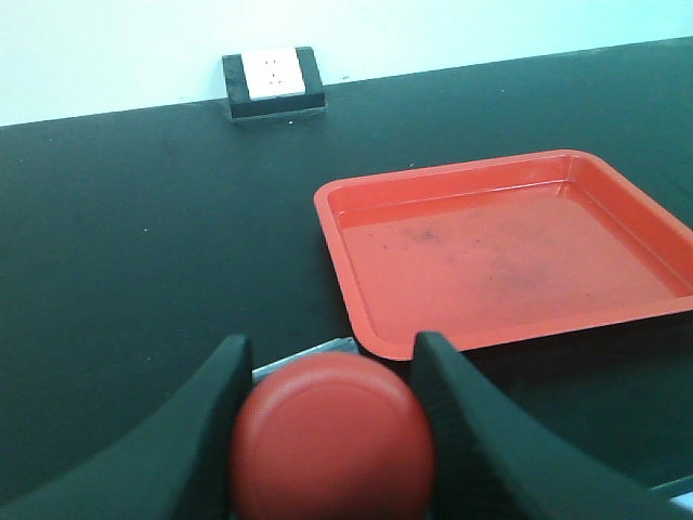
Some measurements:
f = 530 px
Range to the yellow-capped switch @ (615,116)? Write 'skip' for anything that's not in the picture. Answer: skip
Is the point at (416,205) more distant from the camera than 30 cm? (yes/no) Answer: yes
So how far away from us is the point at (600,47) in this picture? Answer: 101.0 cm
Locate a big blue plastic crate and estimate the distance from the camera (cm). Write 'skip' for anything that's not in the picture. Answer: skip
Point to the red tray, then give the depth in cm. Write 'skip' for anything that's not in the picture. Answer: (509,248), 53.3 cm
